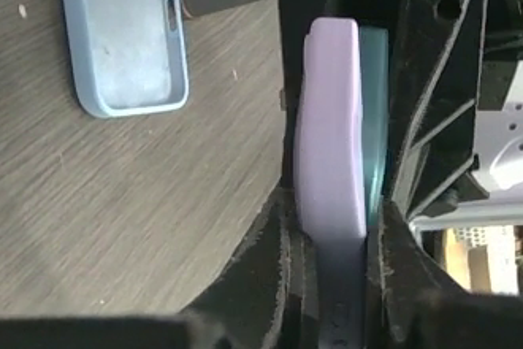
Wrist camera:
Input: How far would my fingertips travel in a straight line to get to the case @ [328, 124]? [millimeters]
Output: about 36 millimeters
